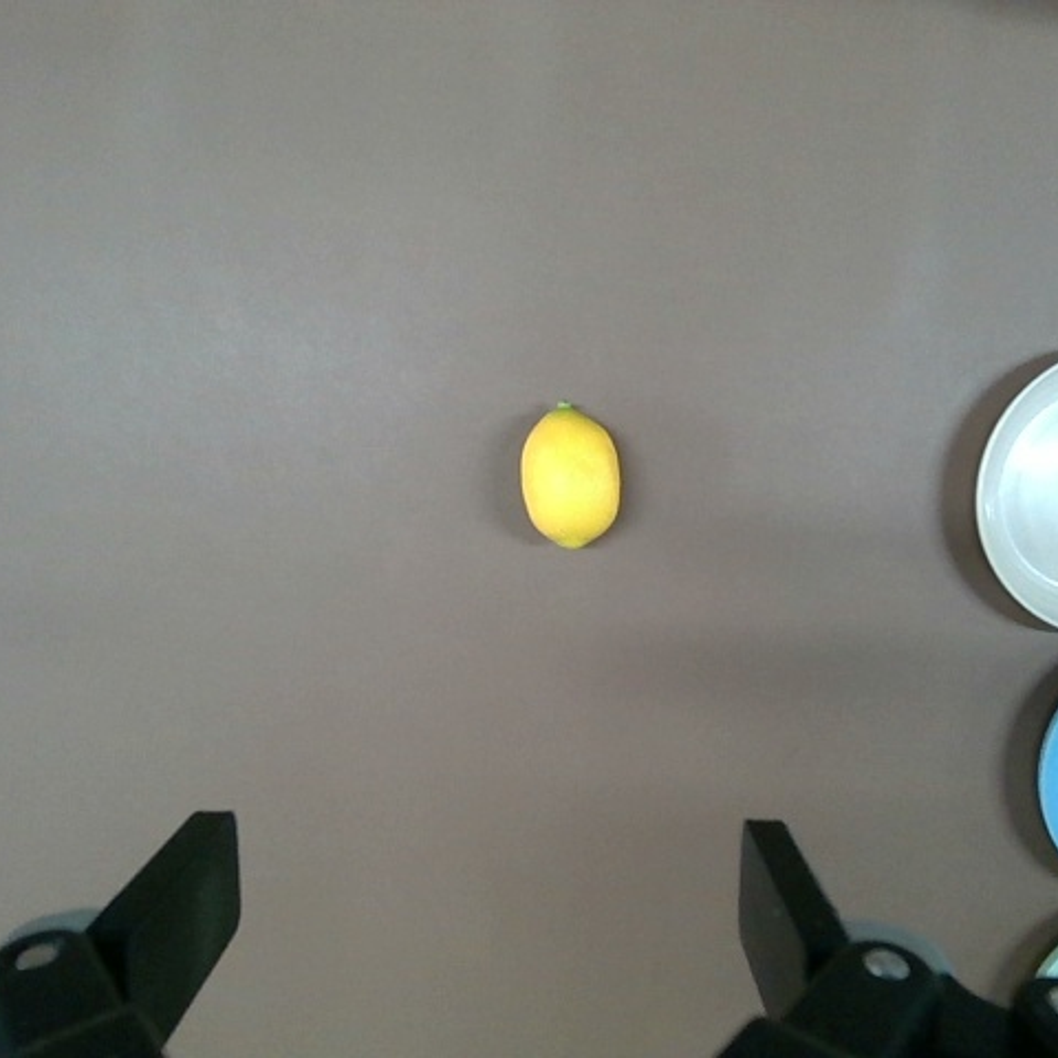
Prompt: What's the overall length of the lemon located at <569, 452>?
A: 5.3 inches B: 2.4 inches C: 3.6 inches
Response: C

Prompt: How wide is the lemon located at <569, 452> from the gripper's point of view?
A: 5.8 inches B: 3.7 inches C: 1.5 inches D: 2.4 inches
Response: D

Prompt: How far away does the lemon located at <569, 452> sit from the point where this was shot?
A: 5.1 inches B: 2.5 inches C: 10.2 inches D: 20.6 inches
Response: D

